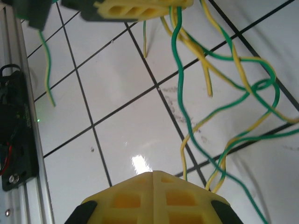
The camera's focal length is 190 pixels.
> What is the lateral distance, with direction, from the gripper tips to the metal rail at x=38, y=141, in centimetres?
left 17.4 cm
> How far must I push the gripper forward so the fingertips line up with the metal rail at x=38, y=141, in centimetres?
16.5 cm
